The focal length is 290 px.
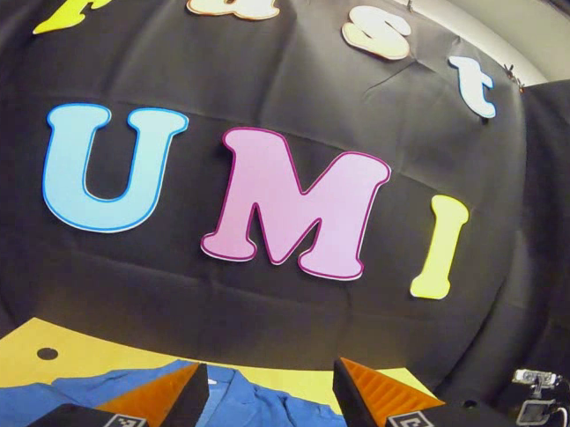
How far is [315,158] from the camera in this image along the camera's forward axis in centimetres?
60.7

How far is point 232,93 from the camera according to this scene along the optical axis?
0.560 meters

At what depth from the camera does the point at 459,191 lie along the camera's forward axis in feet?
2.323

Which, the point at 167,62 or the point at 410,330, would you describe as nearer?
the point at 167,62

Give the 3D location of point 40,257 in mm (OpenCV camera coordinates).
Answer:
(-603, 103, 495)

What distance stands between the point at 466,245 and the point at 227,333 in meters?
0.736

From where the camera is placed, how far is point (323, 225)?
61.9 centimetres

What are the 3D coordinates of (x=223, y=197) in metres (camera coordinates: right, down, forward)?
(-0.128, -0.039, 0.578)

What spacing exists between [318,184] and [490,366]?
945mm

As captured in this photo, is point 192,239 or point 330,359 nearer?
point 192,239

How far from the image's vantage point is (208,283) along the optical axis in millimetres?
588

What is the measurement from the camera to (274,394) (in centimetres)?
50.1

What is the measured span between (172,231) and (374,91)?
0.619 meters

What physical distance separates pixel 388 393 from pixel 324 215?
537 mm

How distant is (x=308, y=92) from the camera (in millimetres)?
595

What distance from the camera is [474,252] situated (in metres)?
0.735

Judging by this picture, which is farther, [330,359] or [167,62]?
[330,359]

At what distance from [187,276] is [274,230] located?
0.224 metres

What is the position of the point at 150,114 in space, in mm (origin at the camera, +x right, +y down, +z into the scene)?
(-281, -249, 521)

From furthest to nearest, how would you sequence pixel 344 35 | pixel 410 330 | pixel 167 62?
pixel 410 330 > pixel 344 35 > pixel 167 62

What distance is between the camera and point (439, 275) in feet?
2.306

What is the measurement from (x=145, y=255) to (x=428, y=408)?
60.3 centimetres

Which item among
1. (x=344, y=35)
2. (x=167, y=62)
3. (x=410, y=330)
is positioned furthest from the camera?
(x=410, y=330)
